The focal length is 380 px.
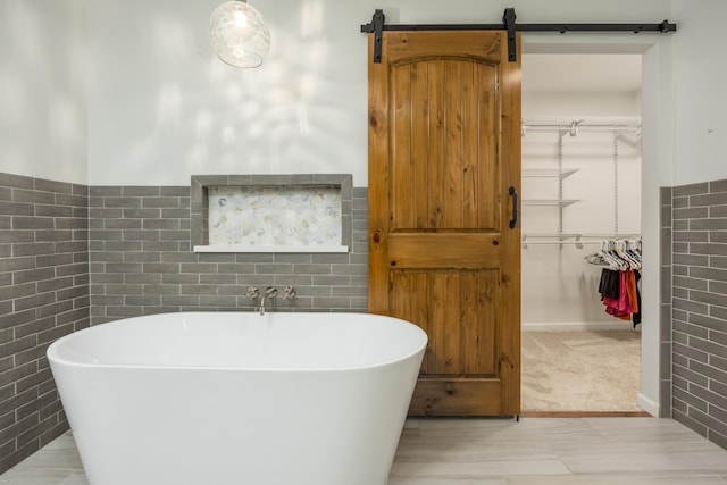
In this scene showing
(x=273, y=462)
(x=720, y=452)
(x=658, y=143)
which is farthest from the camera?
(x=658, y=143)

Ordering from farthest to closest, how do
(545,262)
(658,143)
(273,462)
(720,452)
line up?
(545,262) > (658,143) > (720,452) > (273,462)

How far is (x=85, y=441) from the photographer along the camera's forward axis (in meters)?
1.38

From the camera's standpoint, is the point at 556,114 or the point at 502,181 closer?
the point at 502,181

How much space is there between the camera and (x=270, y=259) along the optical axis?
7.43ft

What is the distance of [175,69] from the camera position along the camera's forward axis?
225cm

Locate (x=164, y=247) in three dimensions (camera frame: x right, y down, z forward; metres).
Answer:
(-1.19, 0.03, 2.28)

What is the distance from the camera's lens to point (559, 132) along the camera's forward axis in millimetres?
3906

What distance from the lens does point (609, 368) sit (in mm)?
2945

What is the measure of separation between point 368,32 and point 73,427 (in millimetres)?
2311

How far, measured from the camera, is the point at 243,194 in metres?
2.38

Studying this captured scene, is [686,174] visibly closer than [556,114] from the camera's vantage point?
Yes

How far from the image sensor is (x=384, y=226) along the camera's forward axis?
215 cm

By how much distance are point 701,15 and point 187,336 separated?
3255mm

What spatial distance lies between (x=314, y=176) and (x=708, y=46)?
220cm

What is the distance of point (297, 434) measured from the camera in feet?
4.28

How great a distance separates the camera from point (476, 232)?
85.1 inches

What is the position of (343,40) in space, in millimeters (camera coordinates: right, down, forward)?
(-116, -1180, 2221)

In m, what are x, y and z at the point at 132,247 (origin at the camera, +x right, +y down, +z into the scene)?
(-1.38, 0.03, 2.28)

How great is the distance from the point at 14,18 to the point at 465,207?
2.39 meters

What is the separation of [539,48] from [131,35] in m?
2.41

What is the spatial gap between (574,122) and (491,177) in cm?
224

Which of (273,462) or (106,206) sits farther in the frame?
(106,206)
